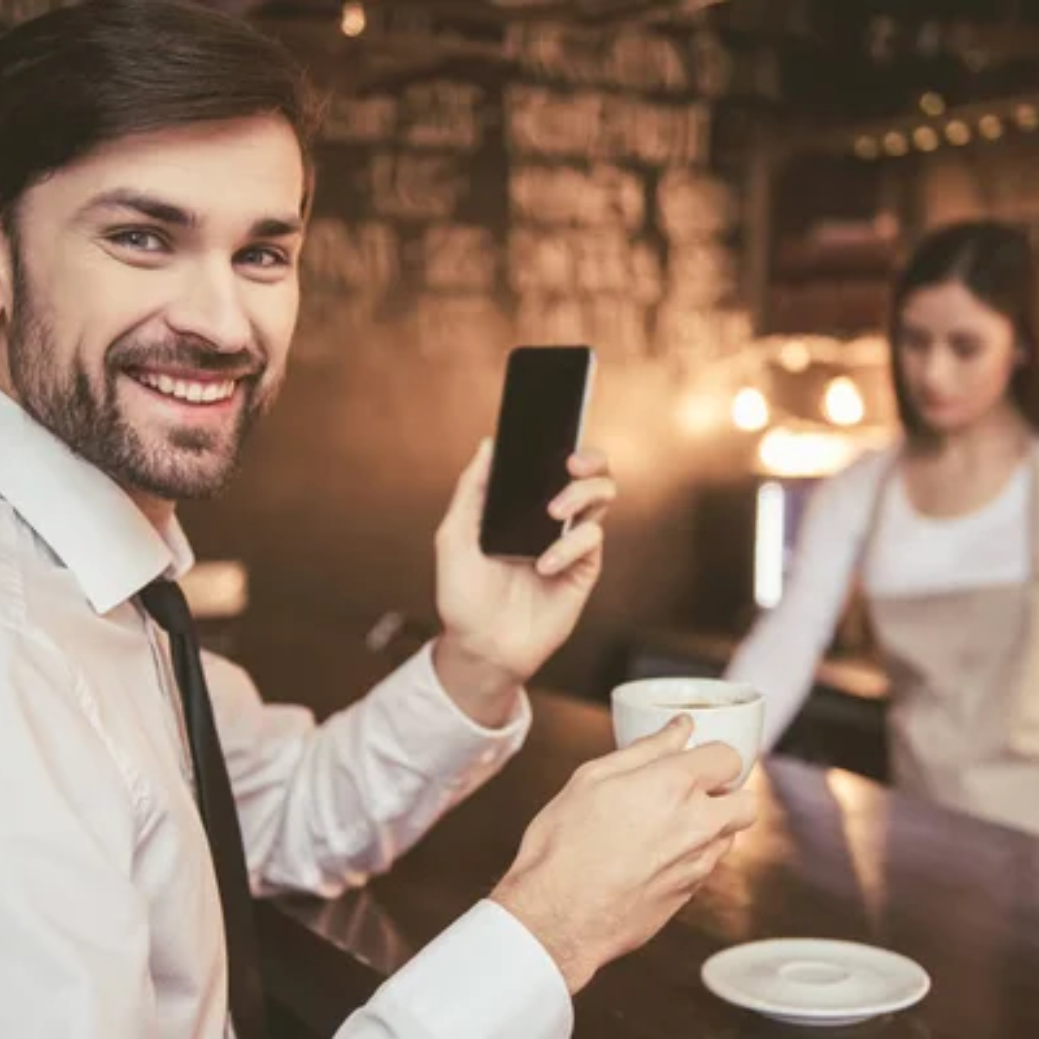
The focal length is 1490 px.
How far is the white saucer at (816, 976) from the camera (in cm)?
127.0
